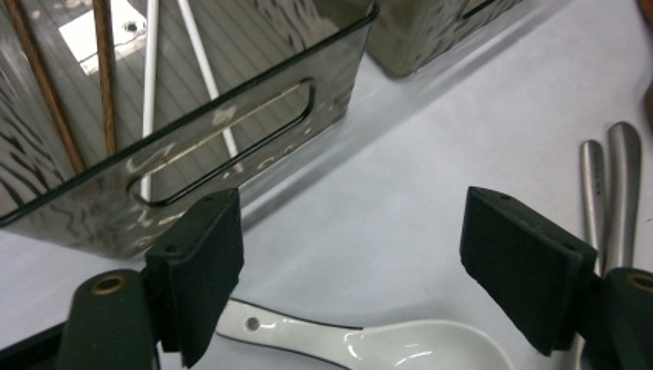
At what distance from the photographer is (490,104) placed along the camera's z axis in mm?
213

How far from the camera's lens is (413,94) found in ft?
0.692

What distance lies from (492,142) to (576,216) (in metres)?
0.063

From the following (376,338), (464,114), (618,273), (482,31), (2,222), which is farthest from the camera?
(482,31)

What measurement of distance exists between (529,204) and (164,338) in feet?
0.643

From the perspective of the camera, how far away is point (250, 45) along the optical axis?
212 mm

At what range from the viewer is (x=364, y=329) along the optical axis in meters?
0.162

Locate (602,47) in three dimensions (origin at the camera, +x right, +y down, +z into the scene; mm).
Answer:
(197, -99, 237)

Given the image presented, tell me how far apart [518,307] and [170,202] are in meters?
0.131

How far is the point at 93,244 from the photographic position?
129 millimetres

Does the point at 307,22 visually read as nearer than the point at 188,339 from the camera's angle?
No

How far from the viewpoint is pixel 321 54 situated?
5.00 inches

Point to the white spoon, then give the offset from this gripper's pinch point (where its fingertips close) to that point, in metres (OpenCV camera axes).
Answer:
(362,343), offset (0.008, 0.068, 0.047)

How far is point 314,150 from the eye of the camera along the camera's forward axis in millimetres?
193

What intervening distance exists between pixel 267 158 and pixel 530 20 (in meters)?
0.218

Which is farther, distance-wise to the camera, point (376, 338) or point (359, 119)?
point (359, 119)

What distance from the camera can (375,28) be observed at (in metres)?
0.195

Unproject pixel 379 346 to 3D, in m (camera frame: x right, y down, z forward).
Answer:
(0.026, 0.077, 0.161)
